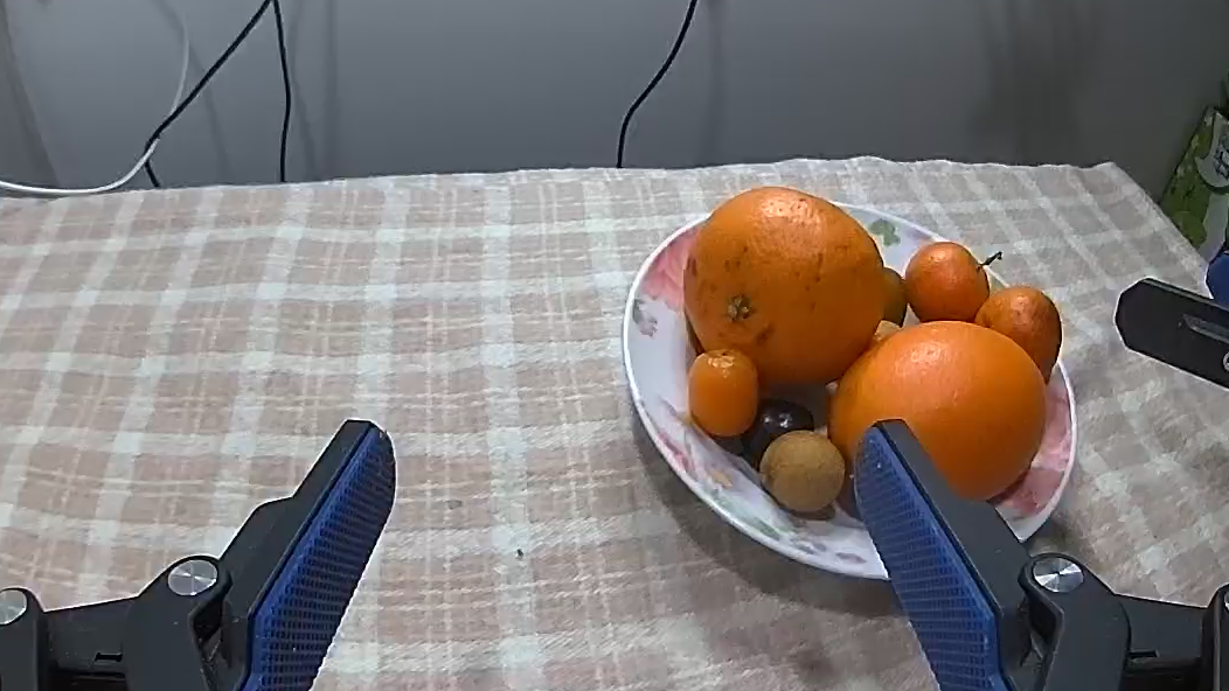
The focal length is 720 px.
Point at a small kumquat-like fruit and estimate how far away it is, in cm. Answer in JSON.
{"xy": [724, 392], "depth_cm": 22.1}
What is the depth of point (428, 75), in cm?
47.7
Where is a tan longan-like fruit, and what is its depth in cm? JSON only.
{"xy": [803, 468], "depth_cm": 20.1}
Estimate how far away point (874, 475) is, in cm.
10.9
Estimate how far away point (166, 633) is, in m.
0.06
